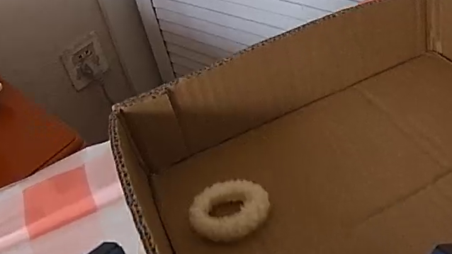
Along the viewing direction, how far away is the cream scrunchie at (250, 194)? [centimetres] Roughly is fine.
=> 31
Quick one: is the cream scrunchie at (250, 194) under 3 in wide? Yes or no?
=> Yes.
